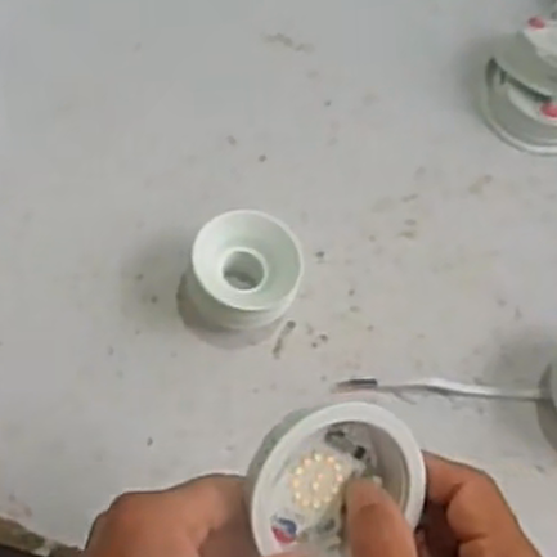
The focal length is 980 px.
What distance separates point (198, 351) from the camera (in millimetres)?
526

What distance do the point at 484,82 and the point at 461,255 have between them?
0.126 metres

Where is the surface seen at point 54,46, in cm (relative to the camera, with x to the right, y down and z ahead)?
(-14.2, -14.8, 60.5)

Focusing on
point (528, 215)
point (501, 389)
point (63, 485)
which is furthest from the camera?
point (528, 215)

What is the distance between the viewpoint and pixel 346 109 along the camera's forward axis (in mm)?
614

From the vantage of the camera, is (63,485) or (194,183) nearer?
(63,485)

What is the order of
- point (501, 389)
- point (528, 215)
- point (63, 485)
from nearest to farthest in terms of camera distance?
point (63, 485) → point (501, 389) → point (528, 215)

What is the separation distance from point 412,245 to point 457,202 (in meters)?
0.042

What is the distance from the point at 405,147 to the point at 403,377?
14.8cm

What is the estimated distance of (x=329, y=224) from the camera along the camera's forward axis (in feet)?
1.887

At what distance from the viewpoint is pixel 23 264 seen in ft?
1.740

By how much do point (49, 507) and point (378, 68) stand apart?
341 millimetres

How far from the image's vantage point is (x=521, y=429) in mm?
543

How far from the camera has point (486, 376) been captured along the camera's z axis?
0.551 meters

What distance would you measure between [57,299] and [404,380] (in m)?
0.193

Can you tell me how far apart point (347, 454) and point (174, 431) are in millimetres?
134

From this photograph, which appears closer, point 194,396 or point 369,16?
point 194,396

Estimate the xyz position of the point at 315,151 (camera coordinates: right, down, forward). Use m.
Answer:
(0.021, -0.077, 0.595)

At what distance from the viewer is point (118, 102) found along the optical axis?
59.1cm

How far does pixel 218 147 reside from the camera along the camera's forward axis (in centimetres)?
58.3

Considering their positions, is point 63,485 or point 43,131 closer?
point 63,485

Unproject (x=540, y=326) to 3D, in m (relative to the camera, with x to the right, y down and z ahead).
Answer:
(0.143, 0.026, 0.571)

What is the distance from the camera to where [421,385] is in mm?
543
